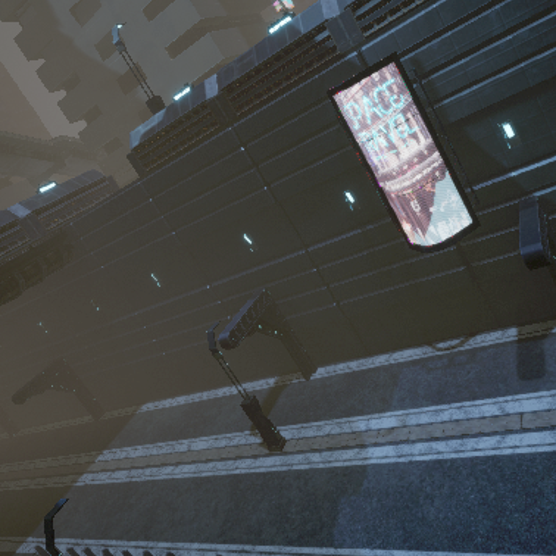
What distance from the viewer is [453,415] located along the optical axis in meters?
16.2

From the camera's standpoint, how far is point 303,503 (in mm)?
16897

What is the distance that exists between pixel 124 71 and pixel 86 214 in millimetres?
17356

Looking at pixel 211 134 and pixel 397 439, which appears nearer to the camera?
pixel 397 439

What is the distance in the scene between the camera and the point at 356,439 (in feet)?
58.9

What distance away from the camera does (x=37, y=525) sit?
1033 inches

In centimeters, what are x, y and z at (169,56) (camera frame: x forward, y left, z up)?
(3366, 796, 1652)

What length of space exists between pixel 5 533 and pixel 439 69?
100ft

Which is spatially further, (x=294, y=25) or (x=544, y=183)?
(x=294, y=25)

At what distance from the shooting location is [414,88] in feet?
47.0

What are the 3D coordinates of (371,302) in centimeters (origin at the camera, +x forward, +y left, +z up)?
(2011, -404, -93)

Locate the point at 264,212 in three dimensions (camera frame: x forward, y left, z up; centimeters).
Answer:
(2023, 54, 292)

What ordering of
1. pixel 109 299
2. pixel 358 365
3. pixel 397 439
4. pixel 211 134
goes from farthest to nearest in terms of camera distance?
pixel 109 299, pixel 358 365, pixel 211 134, pixel 397 439

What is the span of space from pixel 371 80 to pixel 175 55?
23813 mm

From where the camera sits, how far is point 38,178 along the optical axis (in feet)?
145

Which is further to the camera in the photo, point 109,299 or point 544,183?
point 109,299

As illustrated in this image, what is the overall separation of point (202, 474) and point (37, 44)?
119ft

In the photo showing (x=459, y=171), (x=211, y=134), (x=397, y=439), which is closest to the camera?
(x=459, y=171)

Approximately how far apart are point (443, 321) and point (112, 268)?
56.6ft

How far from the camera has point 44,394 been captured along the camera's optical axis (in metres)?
37.0

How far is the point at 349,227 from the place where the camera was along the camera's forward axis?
18.8m

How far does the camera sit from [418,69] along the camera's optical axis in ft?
46.8

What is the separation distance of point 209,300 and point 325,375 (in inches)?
268
